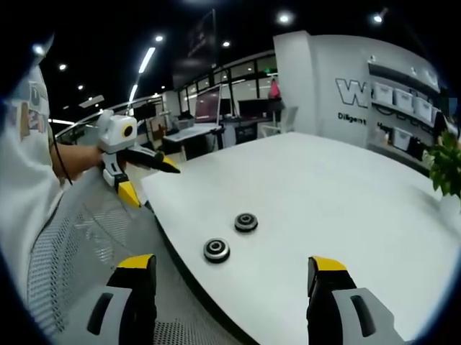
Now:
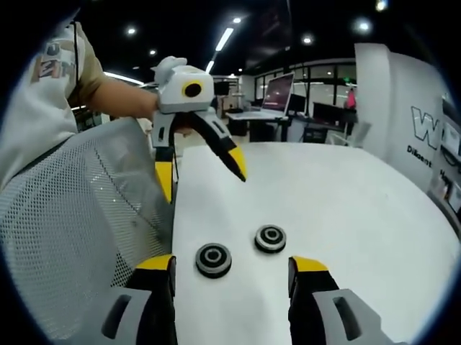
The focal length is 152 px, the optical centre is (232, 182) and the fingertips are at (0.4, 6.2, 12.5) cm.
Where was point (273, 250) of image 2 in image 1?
[250, 228]
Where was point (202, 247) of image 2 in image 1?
[205, 243]
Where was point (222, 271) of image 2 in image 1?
[225, 254]
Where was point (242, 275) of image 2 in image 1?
[238, 253]
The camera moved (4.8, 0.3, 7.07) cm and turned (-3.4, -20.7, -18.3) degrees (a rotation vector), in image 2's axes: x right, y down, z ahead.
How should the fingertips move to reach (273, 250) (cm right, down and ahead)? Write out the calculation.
In image 1: (250, 228)
Lens distortion: too large to triangulate
Depth by eye: about 17.6 cm
Right of the camera: about 5.2 cm
Down from the camera: about 8.7 cm
Offset = (right, down, depth) - fingertips = (5.2, 8.7, 17.6) - (0.4, 6.2, 12.5) = (4.8, 2.5, 5.1) cm
Between the fingers? no
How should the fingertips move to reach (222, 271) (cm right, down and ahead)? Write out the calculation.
In image 1: (225, 254)
Lens distortion: significant, but it mostly cancels in the depth
With the camera's turn undone = (225, 254) rotated by (3.4, 20.7, 18.3) degrees = (259, 248)
Shift in x = 259 - 222 = 37 px
Pixels from centre = 259 - 232 = 27 px
Depth = (focal length * move right - pixels from centre * move ahead) / shift = (152 * 4.8 - 27 * 7.07) / 37 = (729.6 - 190.89) / 37 = 538.71 / 37 = 14.6 cm
Right of the camera: about -1.1 cm
Down from the camera: about 9.7 cm
Offset = (right, down, depth) - fingertips = (-1.1, 9.7, 14.6) - (0.4, 6.2, 12.5) = (-1.5, 3.5, 2.1) cm
Between the fingers? no
